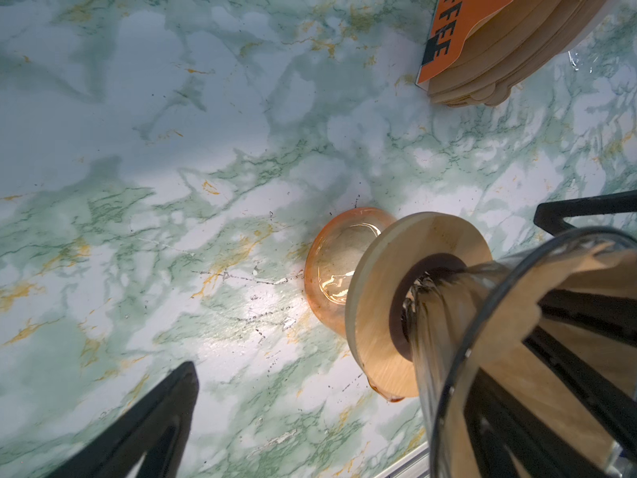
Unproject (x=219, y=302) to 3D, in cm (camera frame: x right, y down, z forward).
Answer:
(-7.5, 4.4, 21.0)

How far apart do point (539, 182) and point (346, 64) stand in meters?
0.269

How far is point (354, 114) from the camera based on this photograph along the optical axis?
0.215 meters

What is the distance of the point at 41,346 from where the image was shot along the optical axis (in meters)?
0.179

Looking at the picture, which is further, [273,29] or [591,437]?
[273,29]

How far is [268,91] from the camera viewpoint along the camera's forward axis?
19.0 cm

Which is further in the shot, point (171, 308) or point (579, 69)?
point (579, 69)

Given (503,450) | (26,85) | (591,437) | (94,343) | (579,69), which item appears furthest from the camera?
(579,69)

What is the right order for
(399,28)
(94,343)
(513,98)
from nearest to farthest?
(94,343), (399,28), (513,98)

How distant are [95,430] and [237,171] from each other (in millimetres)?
196

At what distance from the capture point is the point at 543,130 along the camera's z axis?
0.960 ft

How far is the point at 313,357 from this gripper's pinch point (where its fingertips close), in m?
0.161

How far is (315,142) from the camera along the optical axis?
209 millimetres

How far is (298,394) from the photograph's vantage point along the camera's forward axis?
0.823 feet

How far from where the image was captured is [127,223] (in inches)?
7.07

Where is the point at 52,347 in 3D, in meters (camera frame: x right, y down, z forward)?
(-0.170, 0.064, 0.181)

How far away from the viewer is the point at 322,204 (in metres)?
0.222

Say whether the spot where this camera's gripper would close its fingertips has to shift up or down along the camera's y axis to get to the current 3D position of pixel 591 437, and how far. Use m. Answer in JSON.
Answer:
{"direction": "down", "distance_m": 0.031}

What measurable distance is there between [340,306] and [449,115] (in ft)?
0.646

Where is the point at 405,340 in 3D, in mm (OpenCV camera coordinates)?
(47, 51, 147)

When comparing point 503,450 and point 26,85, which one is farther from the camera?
point 26,85

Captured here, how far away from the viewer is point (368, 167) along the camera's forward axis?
22.9 cm

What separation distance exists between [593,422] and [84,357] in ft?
0.912

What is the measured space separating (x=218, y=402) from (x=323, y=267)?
0.132 m

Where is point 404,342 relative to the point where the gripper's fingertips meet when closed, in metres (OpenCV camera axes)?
(0.045, 0.007, 0.050)

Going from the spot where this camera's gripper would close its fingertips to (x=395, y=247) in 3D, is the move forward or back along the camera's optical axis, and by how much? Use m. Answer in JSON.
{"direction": "forward", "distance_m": 0.036}

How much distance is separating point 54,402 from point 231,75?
23.4 cm
